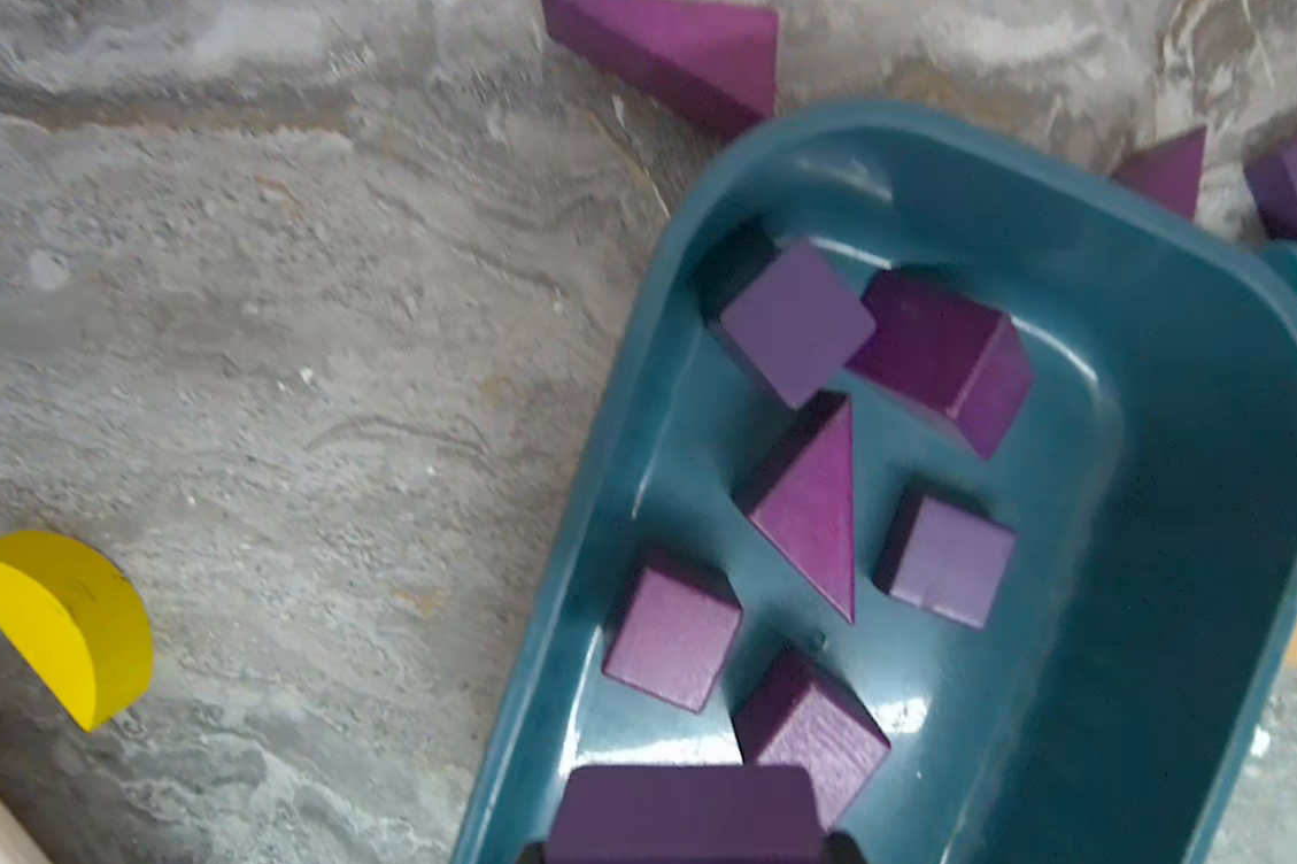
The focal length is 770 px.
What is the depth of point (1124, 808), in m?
0.200
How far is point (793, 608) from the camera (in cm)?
22.8
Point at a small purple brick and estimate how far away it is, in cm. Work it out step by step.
Location: (797, 322)
Opposite edges: (748, 371), (843, 279)
Apparent size = √((843 − 748)² + (371 − 279)²) = 132 px
Physical size ≈ 3.2 cm
Distance = focal length × physical size / apparent size = 770 × 3.2 / 132 = 18.7 cm
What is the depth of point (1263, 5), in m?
0.228
